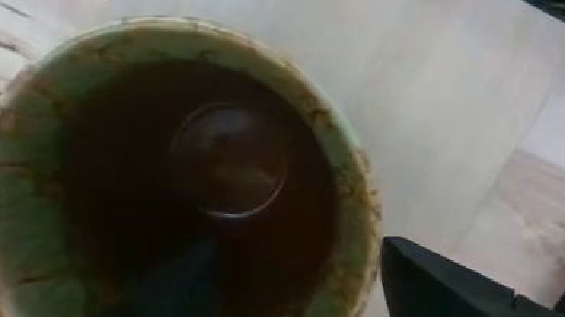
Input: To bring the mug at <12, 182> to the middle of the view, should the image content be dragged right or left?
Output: right
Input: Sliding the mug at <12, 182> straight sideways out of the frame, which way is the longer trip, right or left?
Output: right
